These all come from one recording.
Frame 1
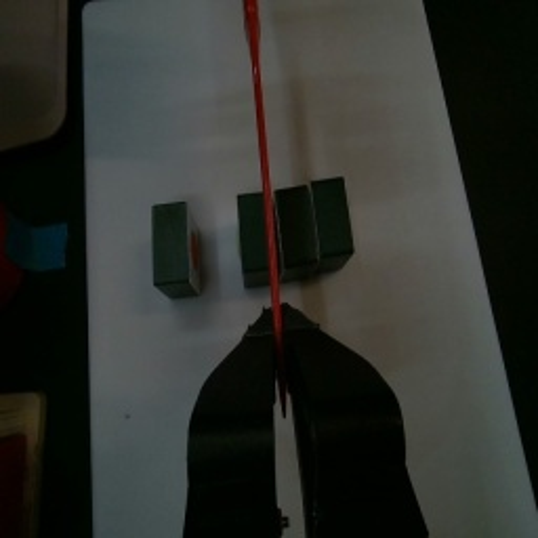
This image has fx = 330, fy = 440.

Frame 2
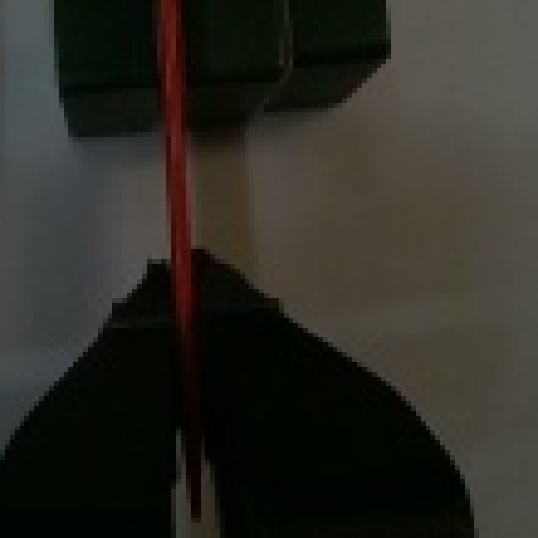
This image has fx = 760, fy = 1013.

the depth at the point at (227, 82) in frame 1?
approx. 0.264 m
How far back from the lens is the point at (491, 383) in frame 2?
approx. 0.206 m
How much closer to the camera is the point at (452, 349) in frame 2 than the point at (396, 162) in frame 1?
0.047 m
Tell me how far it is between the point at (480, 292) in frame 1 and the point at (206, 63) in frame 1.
approx. 0.252 m
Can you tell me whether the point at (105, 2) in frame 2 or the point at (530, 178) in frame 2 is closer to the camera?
the point at (105, 2) in frame 2
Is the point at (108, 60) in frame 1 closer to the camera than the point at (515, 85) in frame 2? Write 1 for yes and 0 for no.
0
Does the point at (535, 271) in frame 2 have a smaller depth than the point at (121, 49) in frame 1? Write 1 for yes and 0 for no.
1
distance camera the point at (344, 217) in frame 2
approx. 0.202 m
